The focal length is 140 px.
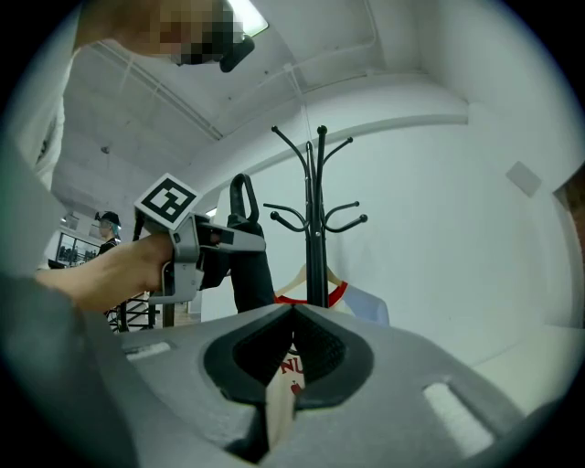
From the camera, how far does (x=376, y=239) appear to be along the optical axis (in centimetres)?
57.5

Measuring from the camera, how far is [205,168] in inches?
73.75

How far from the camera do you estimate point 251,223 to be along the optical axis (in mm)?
222

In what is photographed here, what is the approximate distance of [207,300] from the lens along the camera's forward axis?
95.5 centimetres

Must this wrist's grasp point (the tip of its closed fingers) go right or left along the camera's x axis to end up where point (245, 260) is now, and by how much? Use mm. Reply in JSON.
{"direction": "left", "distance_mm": 67}

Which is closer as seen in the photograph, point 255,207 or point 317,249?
point 255,207

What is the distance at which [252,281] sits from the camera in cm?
20.2

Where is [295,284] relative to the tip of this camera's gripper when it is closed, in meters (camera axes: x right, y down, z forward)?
(0.014, 0.100, 0.284)

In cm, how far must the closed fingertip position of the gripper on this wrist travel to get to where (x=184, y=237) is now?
12.5

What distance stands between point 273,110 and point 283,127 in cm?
66.0

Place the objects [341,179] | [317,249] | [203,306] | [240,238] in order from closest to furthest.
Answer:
[240,238] < [317,249] < [341,179] < [203,306]

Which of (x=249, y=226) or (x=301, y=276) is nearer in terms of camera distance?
(x=249, y=226)

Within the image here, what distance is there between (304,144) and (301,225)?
664 mm

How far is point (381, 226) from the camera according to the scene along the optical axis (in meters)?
0.580

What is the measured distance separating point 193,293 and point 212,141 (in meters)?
3.074

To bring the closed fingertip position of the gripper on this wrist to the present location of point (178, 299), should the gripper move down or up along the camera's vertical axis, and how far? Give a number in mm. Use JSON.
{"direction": "down", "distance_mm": 23}

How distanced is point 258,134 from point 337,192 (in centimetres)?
130.4

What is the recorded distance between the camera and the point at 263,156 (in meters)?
1.124

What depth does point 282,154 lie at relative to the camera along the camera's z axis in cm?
103.1

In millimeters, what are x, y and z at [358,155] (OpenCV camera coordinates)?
(411, -482, 755)

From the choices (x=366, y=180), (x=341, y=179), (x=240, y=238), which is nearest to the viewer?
(x=240, y=238)

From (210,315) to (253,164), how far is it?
1.317 m

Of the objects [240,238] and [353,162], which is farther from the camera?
[353,162]

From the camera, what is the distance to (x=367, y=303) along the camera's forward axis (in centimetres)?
35.8

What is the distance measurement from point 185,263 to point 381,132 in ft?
3.880

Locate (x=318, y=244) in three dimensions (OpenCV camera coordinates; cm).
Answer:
(6.6, 3.1, 35.5)

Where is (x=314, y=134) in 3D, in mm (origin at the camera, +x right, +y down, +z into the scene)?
(166, -753, 926)
